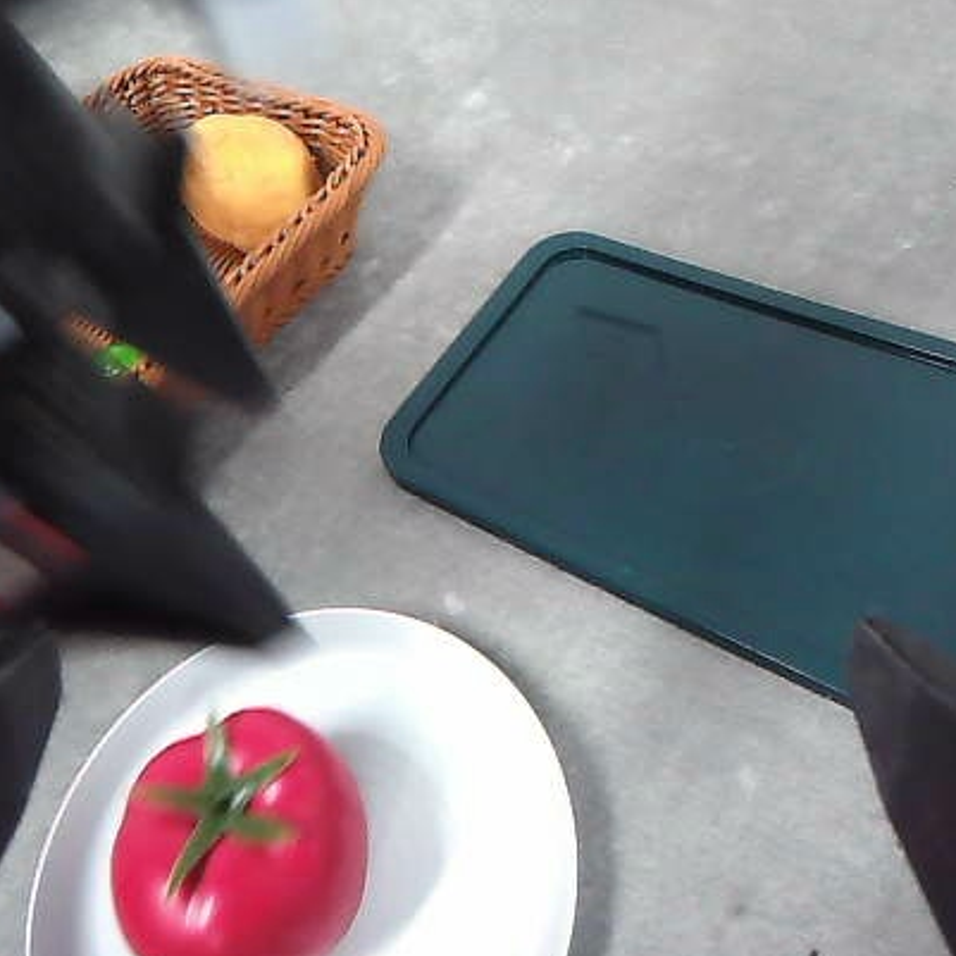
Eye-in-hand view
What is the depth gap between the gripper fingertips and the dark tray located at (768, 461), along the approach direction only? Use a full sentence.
Along the gripper's pointing direction, the dark tray located at (768, 461) lies ahead of the fingertips by 28.3cm.
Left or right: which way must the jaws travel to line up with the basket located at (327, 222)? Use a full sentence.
Relative to the end effector, the basket located at (327, 222) falls on the left.
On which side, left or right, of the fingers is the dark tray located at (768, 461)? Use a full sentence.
In the photo, the dark tray located at (768, 461) is found to the right of the gripper.
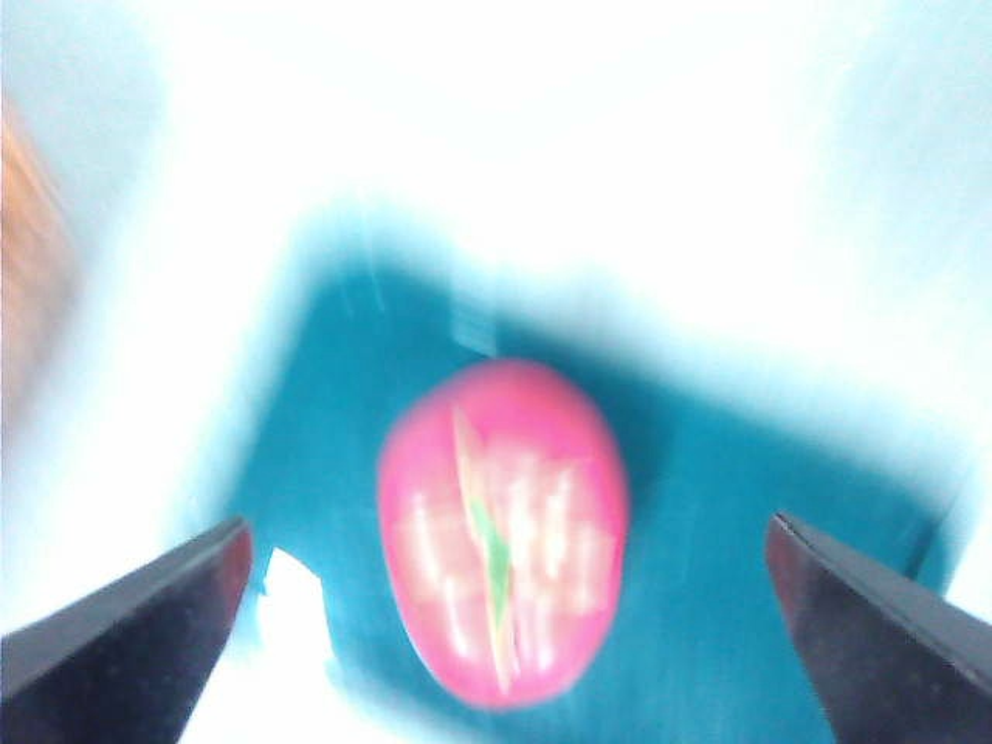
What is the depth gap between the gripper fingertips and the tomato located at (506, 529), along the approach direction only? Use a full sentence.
Along the gripper's pointing direction, the tomato located at (506, 529) lies ahead of the fingertips by 6.2cm.
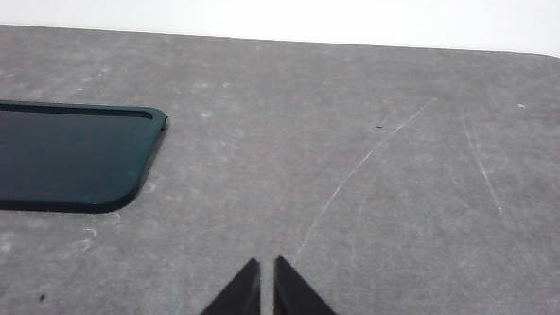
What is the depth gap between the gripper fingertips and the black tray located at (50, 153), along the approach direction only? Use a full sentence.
Along the gripper's pointing direction, the black tray located at (50, 153) lies ahead of the fingertips by 24.1cm.
